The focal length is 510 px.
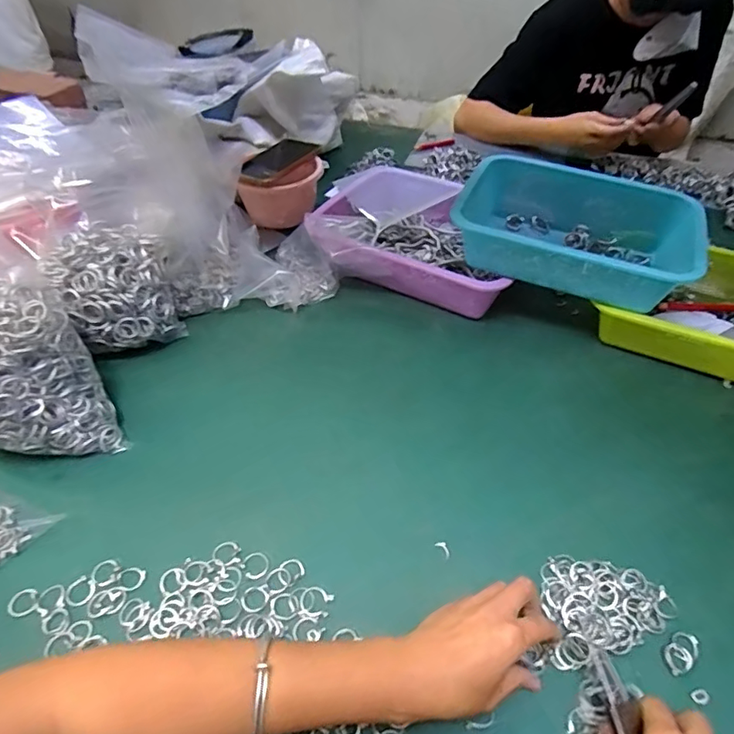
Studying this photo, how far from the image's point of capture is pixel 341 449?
54.6 cm

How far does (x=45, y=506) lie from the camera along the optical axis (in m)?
0.497

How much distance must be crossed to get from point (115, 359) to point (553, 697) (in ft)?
1.936

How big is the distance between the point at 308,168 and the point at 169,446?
0.498 metres

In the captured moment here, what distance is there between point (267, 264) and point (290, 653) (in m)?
0.508

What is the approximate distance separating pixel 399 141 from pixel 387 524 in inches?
33.38

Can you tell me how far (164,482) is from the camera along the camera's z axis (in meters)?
0.518

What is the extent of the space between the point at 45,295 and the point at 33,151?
437mm

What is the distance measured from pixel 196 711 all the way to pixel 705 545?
1.401ft

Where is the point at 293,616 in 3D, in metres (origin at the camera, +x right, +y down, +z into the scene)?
(-0.060, 0.204, 0.416)

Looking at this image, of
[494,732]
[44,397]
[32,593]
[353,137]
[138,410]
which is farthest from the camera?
[353,137]

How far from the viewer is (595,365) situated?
610mm

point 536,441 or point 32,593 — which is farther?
point 536,441

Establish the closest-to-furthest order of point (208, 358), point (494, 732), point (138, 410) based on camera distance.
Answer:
point (494, 732) → point (138, 410) → point (208, 358)

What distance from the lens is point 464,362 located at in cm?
61.4

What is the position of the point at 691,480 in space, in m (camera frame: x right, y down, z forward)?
(0.314, 0.110, 0.492)

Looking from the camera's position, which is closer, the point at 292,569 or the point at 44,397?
the point at 292,569

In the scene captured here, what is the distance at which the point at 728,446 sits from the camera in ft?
1.697

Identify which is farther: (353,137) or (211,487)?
(353,137)

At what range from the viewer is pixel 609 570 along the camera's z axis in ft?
1.411

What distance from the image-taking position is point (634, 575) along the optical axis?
0.428m

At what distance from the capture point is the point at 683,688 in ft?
1.221

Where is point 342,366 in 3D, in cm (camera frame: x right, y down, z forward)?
(-3.0, 0.0, 62.0)
